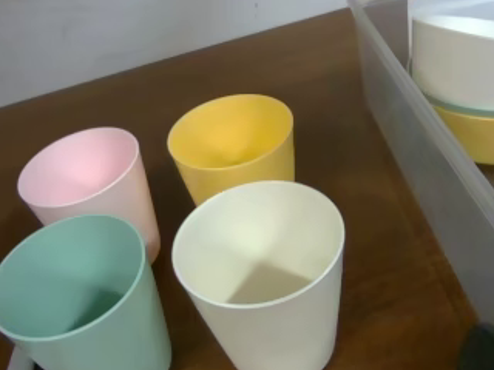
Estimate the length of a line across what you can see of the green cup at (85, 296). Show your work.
Real size ~ 10.0 cm
Opposite edges: (23, 242), (167, 368)
Apparent size = sqrt((167 - 23)**2 + (368 - 242)**2) = 191 px
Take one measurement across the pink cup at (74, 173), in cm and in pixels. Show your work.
Real size ~ 8.0 cm
Opposite edges: (32, 159), (150, 200)
Apparent size = sqrt((150 - 32)**2 + (200 - 159)**2) = 125 px
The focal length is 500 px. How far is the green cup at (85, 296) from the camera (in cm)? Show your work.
Distance from the camera = focal length * real size / apparent size = 500 * 10.0 / 191 = 26.2 cm
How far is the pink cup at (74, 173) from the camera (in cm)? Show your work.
Distance from the camera = focal length * real size / apparent size = 500 * 8.0 / 125 = 32.0 cm
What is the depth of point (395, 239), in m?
0.315
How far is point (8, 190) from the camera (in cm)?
45.9
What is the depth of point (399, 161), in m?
0.361
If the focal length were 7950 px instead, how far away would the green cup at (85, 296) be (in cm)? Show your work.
Distance from the camera = focal length * real size / apparent size = 7950 * 10.0 / 191 = 416.2 cm
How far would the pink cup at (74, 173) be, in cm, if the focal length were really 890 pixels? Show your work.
Distance from the camera = focal length * real size / apparent size = 890 * 8.0 / 125 = 57.0 cm
